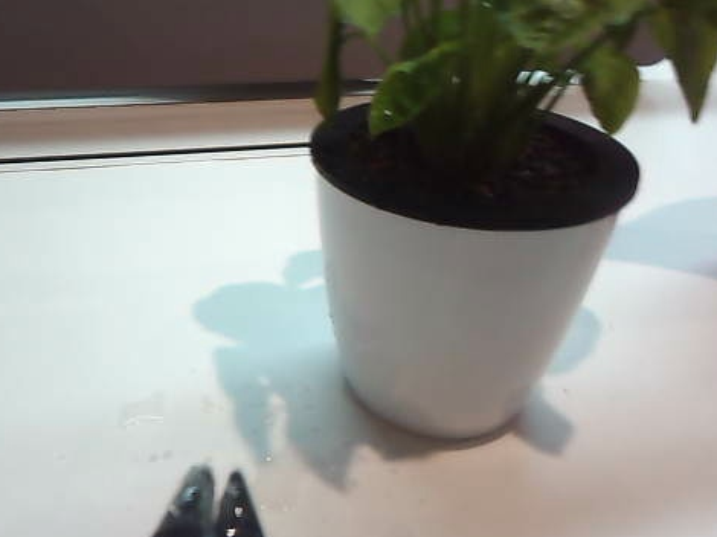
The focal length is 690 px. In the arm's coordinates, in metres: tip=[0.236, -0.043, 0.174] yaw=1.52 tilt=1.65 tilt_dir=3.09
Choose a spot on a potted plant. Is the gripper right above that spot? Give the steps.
Potted plant: at (472, 202)
Spot straight below the gripper: below the picture
Gap right in the picture ~ 0.075 m
Gap up in the picture ~ 0.160 m
Picture right, in the arm's axes = (cos(yaw), sin(yaw)) = (cos(1.52), sin(1.52)) = (0.051, 0.999)
Picture up, in the arm's axes = (-sin(yaw), cos(yaw)) = (-0.999, 0.051)
Move = gap right * picture right + gap up * picture up = 0.075 * (0.051, 0.999) + 0.160 * (-0.999, 0.051) = (-0.156, 0.083) m
Target = tip + move = (0.236, -0.043) + (-0.156, 0.083) = (0.080, 0.040) m
Distance to move = sqrt((-0.156)**2 + 0.083**2) = 0.177 m
Lined up (within 0.02 m)? 0.177 >= 0.02, so no
